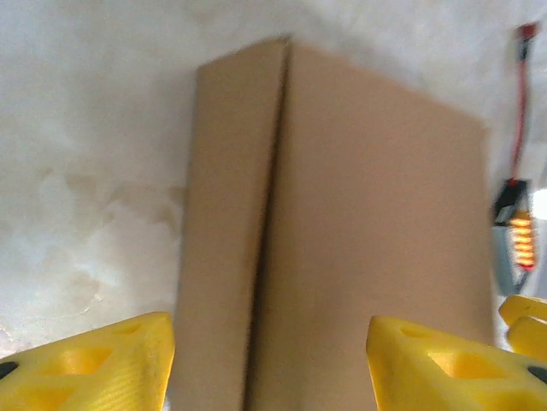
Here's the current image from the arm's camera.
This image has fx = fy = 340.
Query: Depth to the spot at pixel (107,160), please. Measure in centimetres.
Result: roughly 11.9 cm
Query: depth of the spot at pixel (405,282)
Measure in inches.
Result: roughly 5.5 in
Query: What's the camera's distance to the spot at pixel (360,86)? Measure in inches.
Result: roughly 4.7 in
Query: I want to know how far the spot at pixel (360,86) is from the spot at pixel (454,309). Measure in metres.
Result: roughly 0.119 m
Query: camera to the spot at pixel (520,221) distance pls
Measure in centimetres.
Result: roughly 34.2 cm
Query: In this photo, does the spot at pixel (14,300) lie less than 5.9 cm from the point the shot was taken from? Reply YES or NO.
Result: NO
